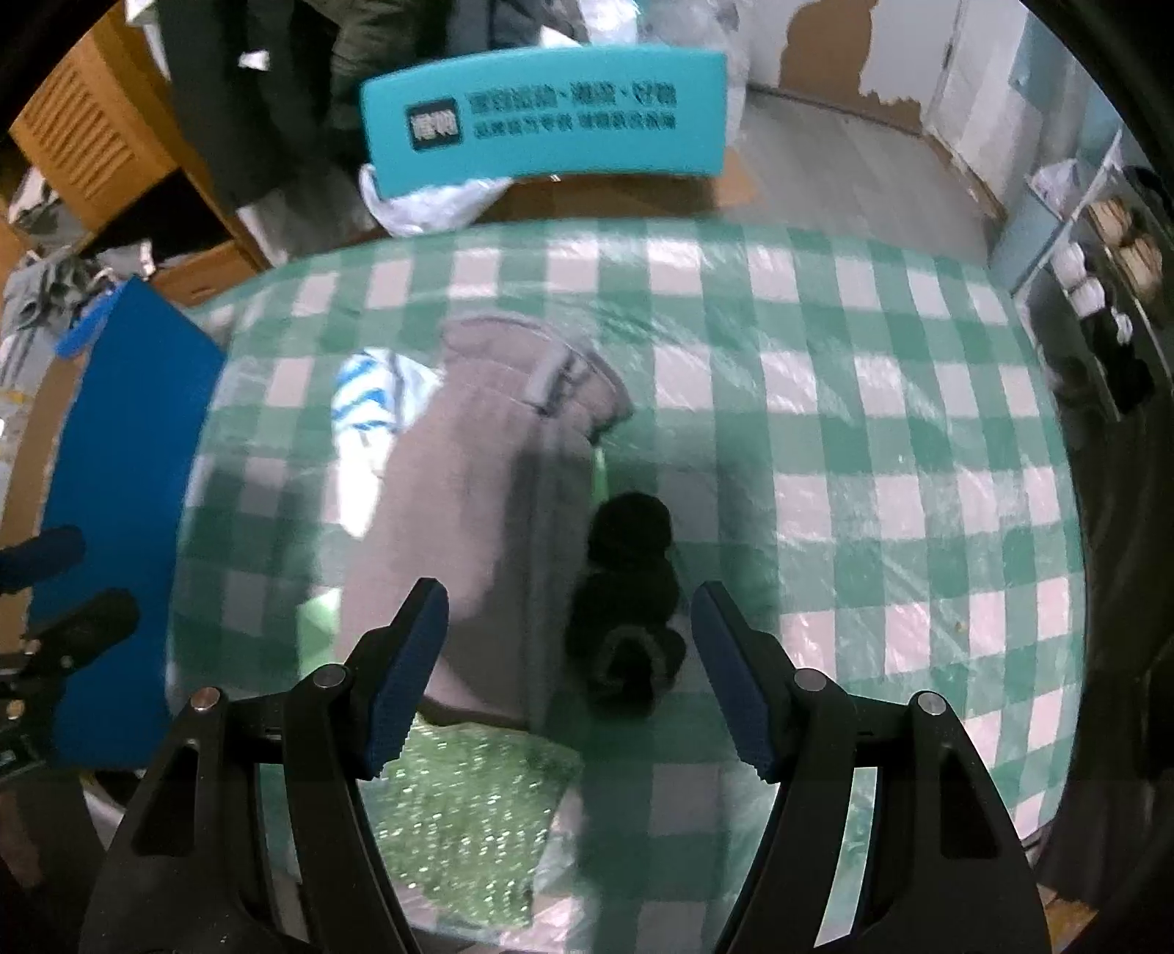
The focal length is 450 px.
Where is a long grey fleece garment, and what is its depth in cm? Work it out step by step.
Pixel: (483, 508)
Opposite edges: (383, 493), (585, 547)
Size in pixels = √((585 − 383)² + (547 − 493)²) = 209 px
True size ≈ 8.5 cm
Depth = focal length × true size ÷ size in pixels = 450 × 8.5 ÷ 209 = 18.3 cm
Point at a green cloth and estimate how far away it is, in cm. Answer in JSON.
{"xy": [845, 432], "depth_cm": 21.0}
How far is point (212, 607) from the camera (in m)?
0.199
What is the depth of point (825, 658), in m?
0.176
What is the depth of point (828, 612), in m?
0.184
